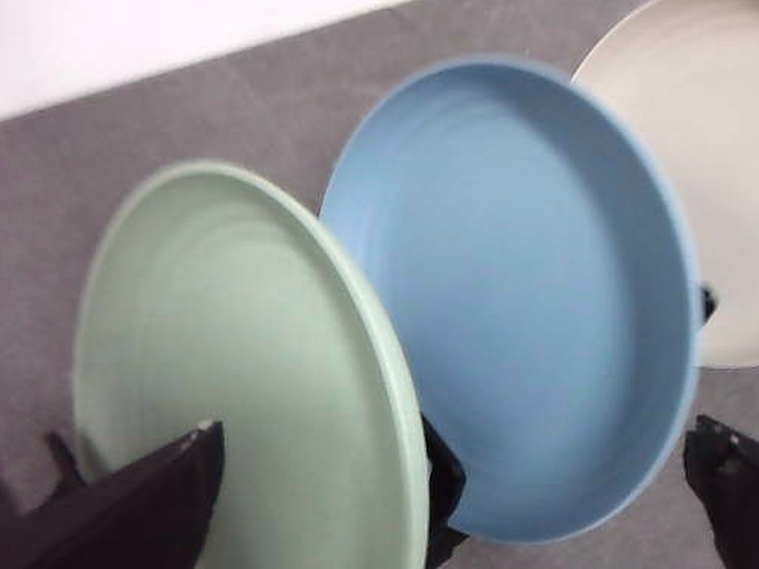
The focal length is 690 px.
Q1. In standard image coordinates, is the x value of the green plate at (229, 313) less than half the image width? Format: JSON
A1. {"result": "yes"}

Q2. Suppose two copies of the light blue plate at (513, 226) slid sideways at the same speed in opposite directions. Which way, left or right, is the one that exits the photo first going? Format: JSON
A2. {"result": "right"}

